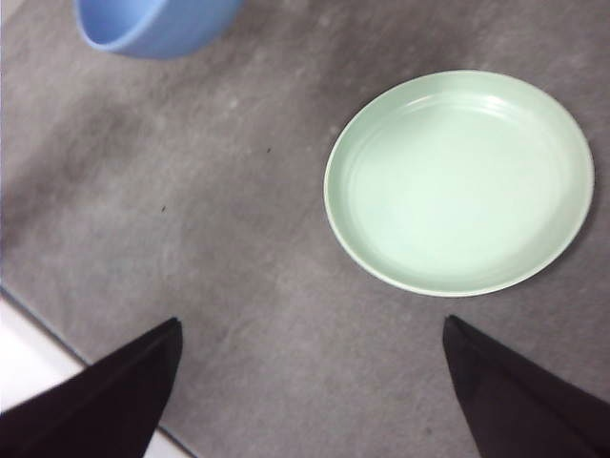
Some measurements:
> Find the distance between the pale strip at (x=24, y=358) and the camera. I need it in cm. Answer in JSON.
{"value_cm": 40.9}
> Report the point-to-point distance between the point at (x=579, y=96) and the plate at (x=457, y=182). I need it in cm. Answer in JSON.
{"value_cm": 12.7}
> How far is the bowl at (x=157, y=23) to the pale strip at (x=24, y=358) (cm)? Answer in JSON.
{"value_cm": 34.2}
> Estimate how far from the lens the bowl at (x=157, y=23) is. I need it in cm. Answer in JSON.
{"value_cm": 25.5}
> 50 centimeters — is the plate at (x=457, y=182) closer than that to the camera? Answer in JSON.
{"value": true}
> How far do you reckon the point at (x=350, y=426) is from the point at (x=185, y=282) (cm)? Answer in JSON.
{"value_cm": 19.1}
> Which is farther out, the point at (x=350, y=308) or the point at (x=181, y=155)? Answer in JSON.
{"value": "point at (x=181, y=155)"}
